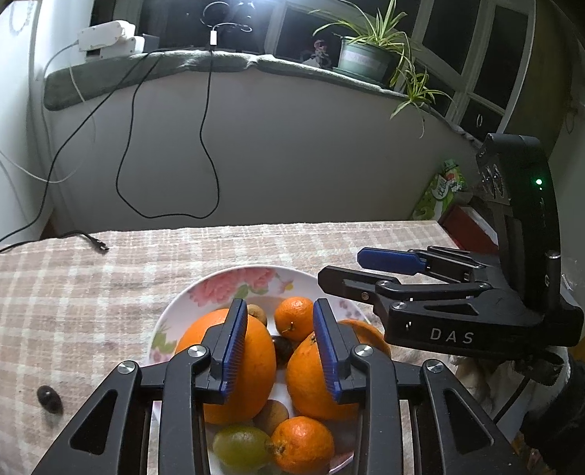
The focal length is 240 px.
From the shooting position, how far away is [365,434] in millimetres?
42

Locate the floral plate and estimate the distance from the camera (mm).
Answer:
[222, 287], 188 mm

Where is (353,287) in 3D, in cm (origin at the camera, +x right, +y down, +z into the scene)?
(3.5, 2.8, 13.4)

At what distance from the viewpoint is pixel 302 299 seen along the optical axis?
183 millimetres

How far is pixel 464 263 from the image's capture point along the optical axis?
0.453 feet

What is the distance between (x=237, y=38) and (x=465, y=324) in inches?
50.84

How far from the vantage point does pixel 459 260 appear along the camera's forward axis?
14.5cm

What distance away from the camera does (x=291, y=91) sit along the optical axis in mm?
427

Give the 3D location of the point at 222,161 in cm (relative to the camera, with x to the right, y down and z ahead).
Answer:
(-14.9, -16.4, 48.9)

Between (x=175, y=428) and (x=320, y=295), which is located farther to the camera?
(x=320, y=295)

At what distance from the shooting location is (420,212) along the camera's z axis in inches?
33.74

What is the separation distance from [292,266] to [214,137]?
1.099 feet

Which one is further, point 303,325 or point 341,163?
point 341,163

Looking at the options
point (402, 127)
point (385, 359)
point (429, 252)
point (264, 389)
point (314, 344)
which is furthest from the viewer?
point (402, 127)

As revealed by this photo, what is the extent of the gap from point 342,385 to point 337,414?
0.074m

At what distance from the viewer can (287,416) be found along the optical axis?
0.128m

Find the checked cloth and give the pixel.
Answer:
(69, 293)

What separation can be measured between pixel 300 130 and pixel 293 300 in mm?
428

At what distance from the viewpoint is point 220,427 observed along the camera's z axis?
11.2 centimetres
